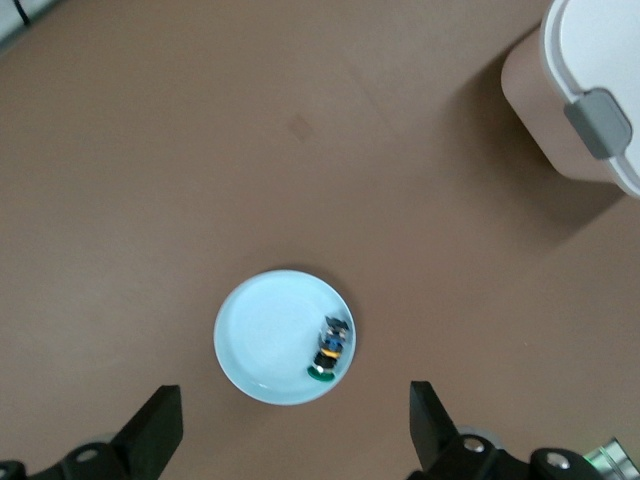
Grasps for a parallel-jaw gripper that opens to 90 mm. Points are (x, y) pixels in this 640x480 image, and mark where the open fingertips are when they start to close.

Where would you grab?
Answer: [[311, 339], [361, 343]]

